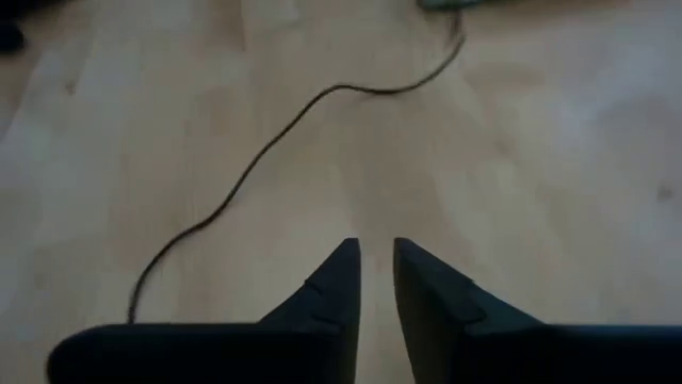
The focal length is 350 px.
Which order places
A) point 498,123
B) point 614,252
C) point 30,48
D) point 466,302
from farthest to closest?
1. point 30,48
2. point 498,123
3. point 614,252
4. point 466,302

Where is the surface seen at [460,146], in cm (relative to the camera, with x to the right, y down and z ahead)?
(6.2, -2.5, 18.3)

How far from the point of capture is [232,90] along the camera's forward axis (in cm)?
23.0

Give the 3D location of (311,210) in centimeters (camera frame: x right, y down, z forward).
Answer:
(-1.6, 0.9, 17.5)

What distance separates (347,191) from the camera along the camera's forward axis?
0.584ft

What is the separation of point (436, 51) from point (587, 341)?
0.722ft

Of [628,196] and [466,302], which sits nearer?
[466,302]

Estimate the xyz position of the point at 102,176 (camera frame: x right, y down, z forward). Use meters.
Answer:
(-0.145, -0.010, 0.206)

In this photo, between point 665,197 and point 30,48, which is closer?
point 665,197

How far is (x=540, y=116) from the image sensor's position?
18.6cm

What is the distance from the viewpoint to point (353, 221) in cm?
16.9

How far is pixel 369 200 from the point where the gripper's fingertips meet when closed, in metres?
0.066

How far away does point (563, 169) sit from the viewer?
168 mm

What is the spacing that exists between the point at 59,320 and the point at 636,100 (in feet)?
1.022

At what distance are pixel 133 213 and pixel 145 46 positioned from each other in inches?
6.23

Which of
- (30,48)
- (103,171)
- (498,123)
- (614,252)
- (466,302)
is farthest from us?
(30,48)

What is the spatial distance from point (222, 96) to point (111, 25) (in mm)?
160

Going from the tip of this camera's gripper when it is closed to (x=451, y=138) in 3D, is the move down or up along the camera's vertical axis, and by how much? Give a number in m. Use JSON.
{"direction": "up", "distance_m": 0.048}

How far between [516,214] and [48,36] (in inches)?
15.48

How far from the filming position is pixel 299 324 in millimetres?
57

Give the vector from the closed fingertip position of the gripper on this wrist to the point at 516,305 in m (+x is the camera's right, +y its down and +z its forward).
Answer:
(0.059, 0.027, 0.030)

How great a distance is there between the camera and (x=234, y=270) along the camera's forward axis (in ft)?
0.537

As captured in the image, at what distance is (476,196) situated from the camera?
0.167 meters

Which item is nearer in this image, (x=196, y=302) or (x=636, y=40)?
(x=196, y=302)

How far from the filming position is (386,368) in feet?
0.439

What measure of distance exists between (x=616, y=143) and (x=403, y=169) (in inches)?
4.19

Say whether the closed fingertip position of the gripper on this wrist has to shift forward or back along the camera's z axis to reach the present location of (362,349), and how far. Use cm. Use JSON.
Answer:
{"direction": "forward", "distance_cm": 2.9}
